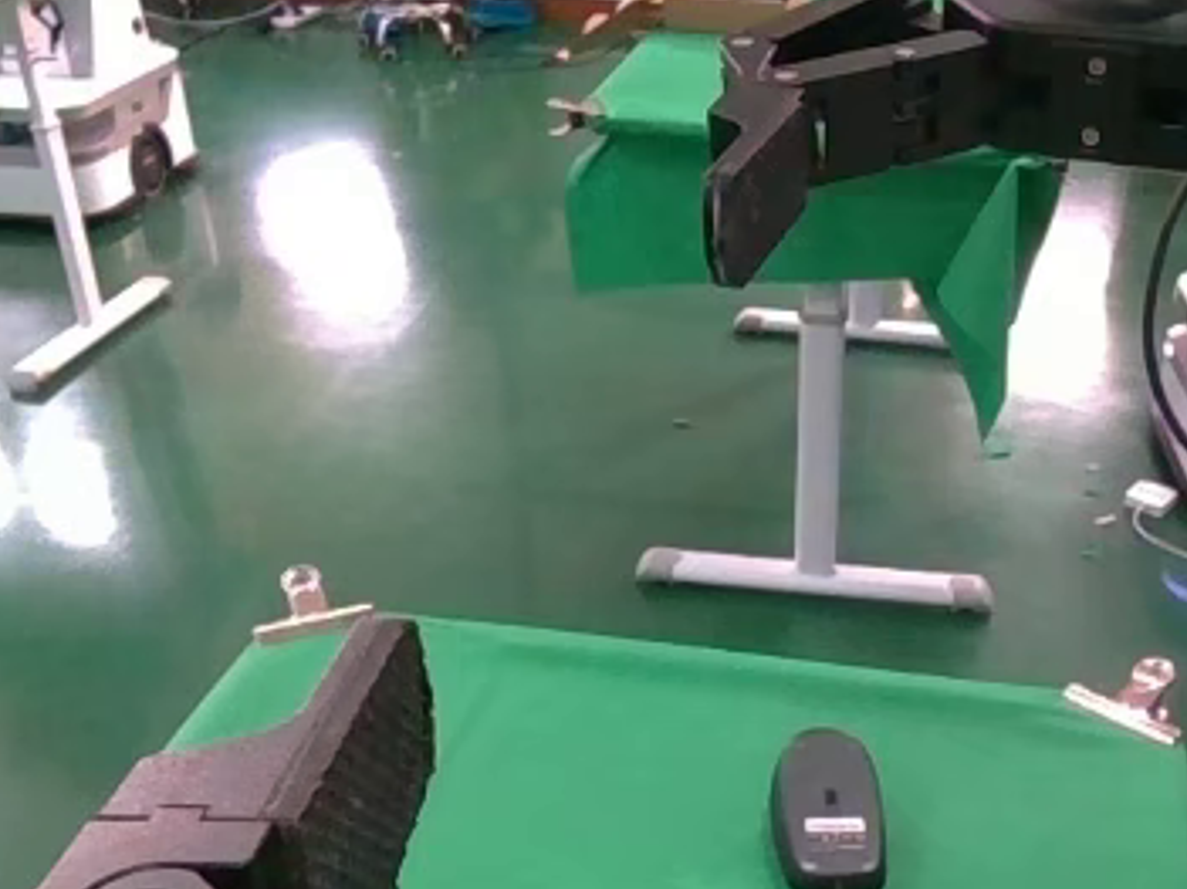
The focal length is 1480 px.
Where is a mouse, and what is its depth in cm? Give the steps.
Pixel: (830, 809)
Opposite edges: (772, 816), (884, 816)
Span in the image = 884 − 772 = 112 px
Physical span ≈ 6.4 cm
Distance from the camera = focal length × physical span / span in the image = 1480 × 6.4 / 112 = 84.6 cm
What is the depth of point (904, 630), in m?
2.20
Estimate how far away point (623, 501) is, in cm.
255.1
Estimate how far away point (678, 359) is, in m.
3.05
